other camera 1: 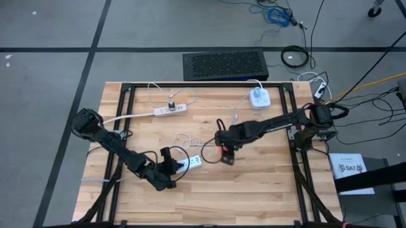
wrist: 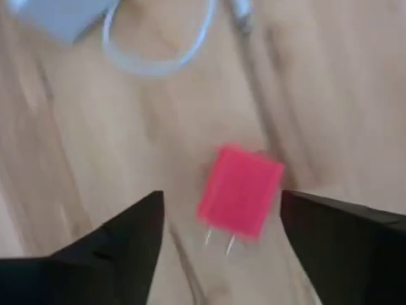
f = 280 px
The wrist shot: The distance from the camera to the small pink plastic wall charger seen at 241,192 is 134 millimetres.
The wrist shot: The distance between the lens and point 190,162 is 161 millimetres.
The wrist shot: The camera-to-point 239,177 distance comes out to 135 millimetres.
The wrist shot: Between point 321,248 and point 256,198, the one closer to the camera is point 321,248.
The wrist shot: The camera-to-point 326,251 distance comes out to 78 millimetres.
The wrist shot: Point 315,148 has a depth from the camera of 156 millimetres.
